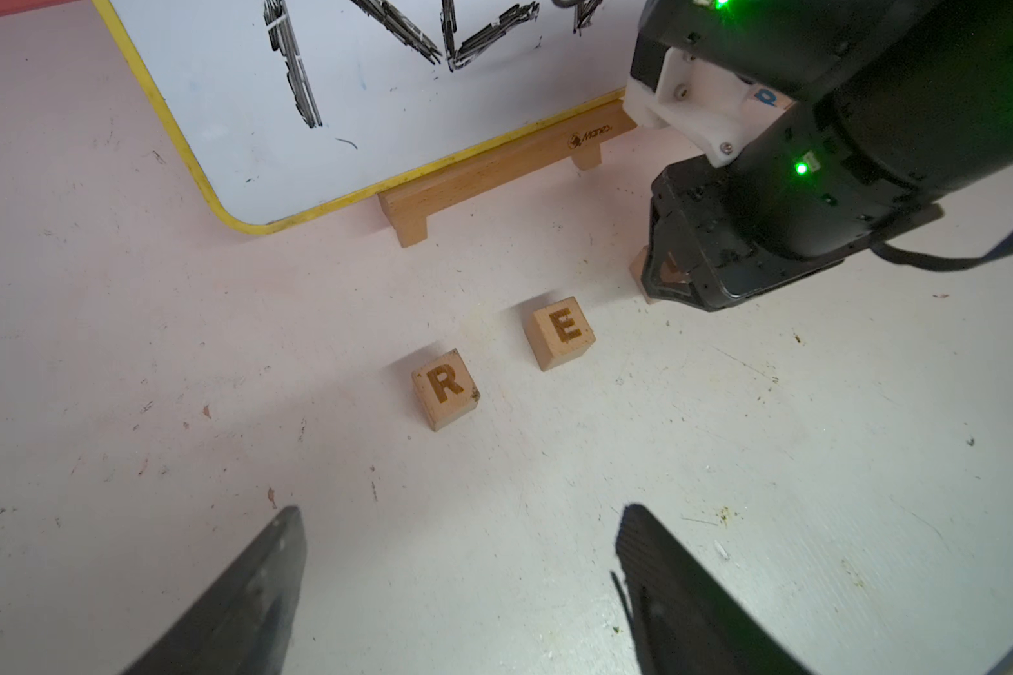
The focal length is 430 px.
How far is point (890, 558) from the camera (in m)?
0.243
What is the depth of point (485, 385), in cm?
27.2
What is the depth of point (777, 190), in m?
0.181
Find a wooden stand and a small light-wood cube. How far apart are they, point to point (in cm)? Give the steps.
Wooden stand: pixel (573, 138), depth ≈ 29.0 cm
Small light-wood cube: pixel (444, 385), depth ≈ 24.0 cm
Offset across the image ≈ 16.7 cm
Depth offset = 29.0 - 24.0 = 5.0 cm
Straight-line distance = √(offset across the image² + depth offset²) = √(16.7² + 5.0²) = 17.4 cm
